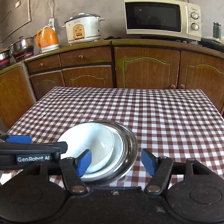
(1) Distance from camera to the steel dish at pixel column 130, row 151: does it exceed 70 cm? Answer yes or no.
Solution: No
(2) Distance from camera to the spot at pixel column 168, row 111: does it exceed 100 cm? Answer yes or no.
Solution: No
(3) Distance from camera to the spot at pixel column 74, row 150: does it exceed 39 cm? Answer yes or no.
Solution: No
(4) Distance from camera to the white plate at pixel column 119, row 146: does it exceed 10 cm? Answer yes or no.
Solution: Yes
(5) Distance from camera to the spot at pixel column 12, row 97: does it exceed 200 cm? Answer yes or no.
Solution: No
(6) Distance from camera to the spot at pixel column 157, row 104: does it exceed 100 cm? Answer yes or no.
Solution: No
